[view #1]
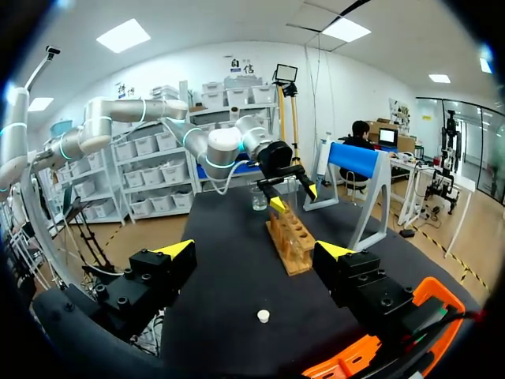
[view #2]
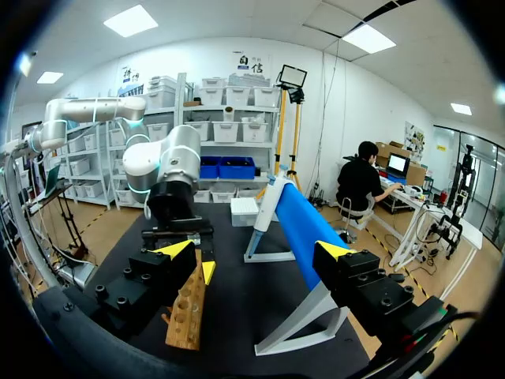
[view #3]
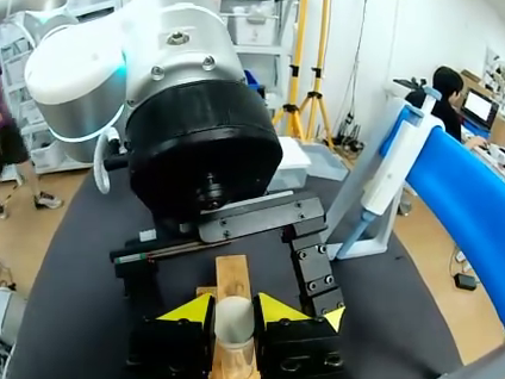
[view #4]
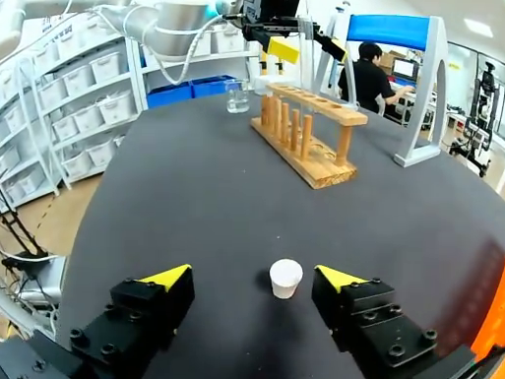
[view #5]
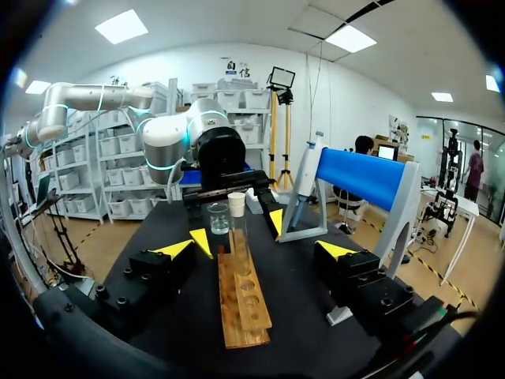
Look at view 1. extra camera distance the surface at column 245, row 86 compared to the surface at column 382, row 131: 45 centimeters
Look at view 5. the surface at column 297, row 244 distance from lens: 44 centimeters
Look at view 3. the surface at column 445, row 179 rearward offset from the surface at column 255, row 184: 6 centimeters
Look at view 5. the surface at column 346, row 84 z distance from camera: 245 centimeters
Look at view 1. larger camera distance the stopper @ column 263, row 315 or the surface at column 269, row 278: the surface at column 269, row 278
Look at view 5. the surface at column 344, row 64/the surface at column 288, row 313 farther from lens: the surface at column 344, row 64
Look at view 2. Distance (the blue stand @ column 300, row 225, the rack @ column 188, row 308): 24 centimeters
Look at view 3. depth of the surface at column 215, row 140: 8 centimeters
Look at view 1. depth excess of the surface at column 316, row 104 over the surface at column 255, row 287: 222 centimeters
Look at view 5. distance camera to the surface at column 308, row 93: 237 centimeters
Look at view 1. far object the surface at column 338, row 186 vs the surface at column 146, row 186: the surface at column 338, row 186
